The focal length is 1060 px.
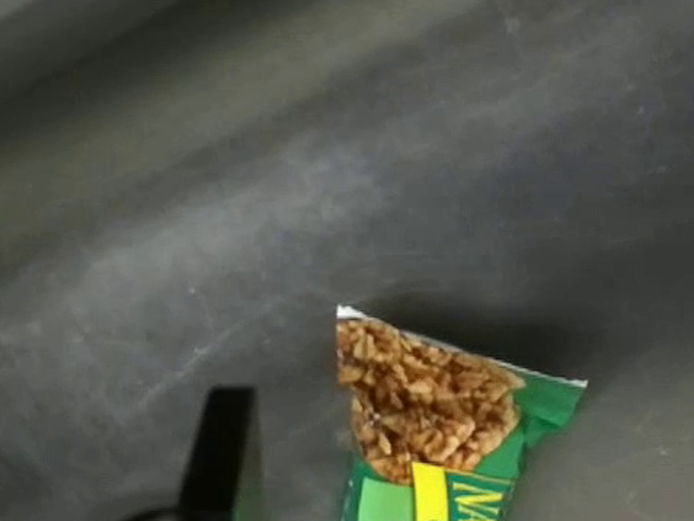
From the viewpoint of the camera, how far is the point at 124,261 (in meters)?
0.270

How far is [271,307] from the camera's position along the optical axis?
270mm

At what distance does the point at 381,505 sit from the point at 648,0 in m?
0.132

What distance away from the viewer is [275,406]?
0.280m

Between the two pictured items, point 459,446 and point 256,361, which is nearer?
point 459,446

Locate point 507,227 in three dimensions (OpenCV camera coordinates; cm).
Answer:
(3.8, -0.8, 25.4)

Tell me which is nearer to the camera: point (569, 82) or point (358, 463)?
point (569, 82)

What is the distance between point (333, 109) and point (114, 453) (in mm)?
115

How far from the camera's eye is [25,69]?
0.755ft

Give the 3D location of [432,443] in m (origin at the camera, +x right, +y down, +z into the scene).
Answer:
(0.021, 0.044, 0.254)

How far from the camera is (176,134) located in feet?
0.839

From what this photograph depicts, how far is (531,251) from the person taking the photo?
25.5 cm

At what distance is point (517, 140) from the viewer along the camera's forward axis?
0.246 m

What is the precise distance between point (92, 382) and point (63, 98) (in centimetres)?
7.7

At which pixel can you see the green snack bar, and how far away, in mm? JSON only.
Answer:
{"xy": [437, 488], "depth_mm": 257}

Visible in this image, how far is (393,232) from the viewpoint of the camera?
258 mm

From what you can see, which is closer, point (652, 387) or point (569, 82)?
point (569, 82)

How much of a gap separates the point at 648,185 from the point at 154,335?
129mm
